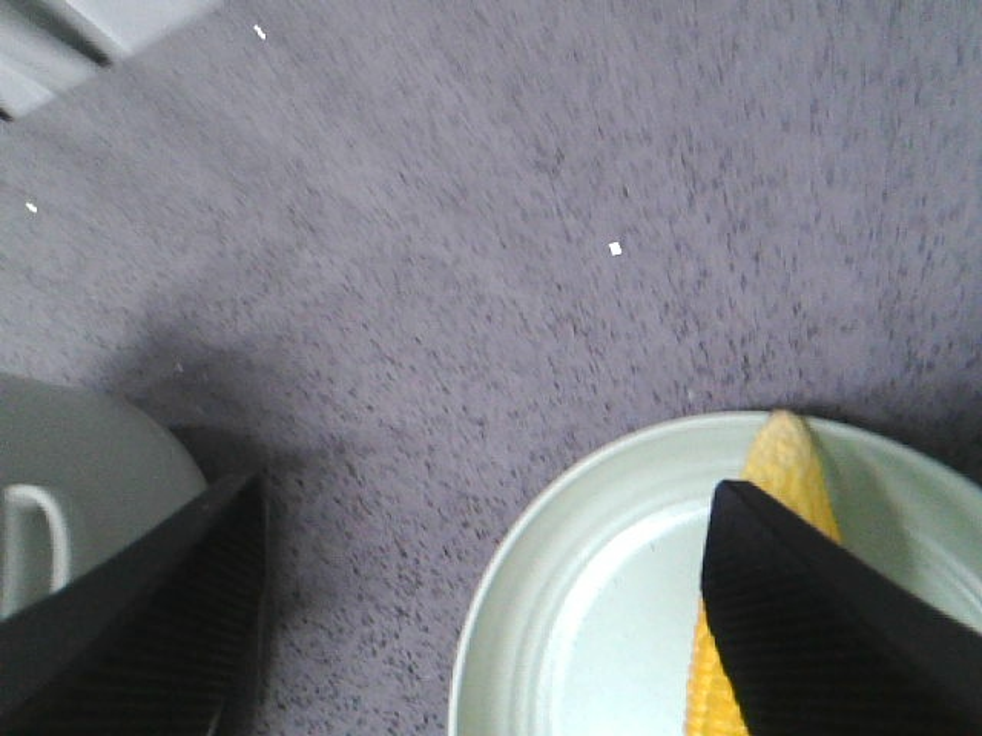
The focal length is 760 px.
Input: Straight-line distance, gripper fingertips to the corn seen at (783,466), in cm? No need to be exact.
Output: 13 cm
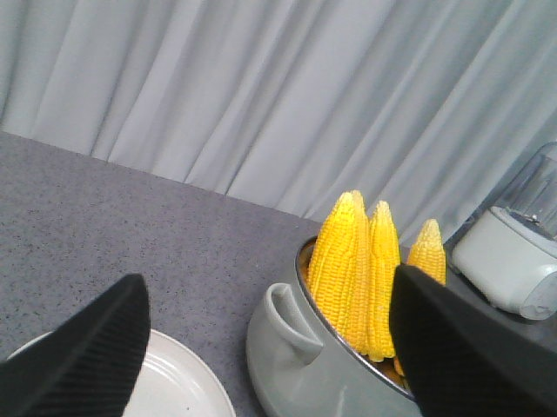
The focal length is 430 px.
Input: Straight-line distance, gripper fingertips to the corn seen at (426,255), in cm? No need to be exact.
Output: 40 cm
